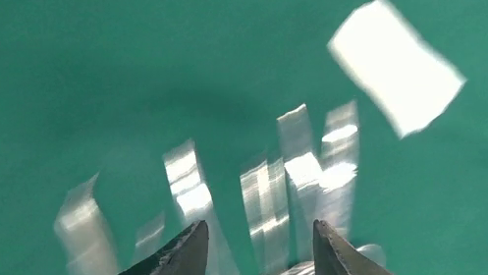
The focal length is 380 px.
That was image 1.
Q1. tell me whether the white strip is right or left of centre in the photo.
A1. right

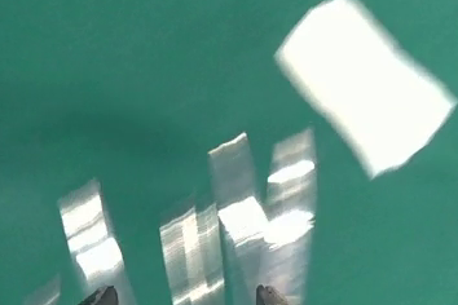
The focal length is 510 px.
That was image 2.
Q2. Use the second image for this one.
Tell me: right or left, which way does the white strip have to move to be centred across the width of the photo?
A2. left

